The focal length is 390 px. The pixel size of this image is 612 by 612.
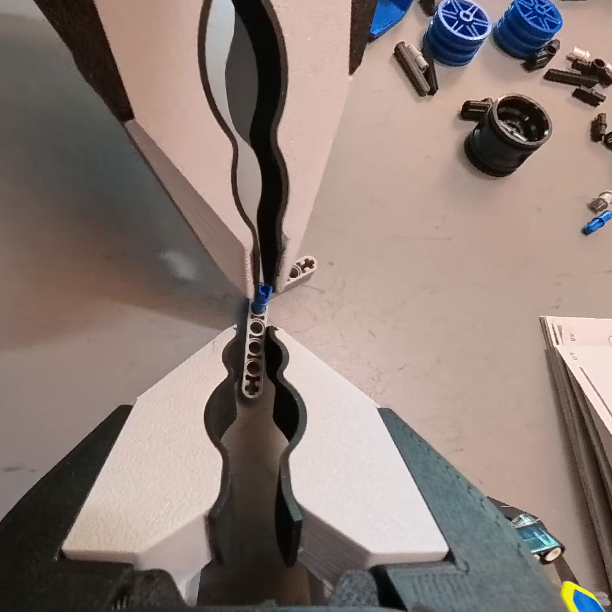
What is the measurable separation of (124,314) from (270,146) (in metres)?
0.081

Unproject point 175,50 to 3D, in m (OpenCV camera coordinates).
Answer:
(-0.030, -0.056, 0.095)

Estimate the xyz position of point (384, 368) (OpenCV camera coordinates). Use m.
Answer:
(0.031, 0.028, 0.165)

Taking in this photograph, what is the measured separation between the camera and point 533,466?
16.4 cm

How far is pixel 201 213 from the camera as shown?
0.372 feet

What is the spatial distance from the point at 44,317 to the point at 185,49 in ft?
0.330

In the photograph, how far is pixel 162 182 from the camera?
0.107 metres

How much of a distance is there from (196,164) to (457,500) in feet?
0.321

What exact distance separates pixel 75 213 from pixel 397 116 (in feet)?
0.543

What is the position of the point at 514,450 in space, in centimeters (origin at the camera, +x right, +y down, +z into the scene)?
(8.3, 6.1, 16.4)

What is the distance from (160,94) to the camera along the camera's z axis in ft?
0.315

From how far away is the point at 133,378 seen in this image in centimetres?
13.5

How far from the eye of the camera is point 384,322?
0.570 feet

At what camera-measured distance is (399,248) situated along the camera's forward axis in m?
0.192

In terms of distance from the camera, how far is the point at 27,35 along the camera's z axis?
18.6cm

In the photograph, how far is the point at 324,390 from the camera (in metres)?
0.099
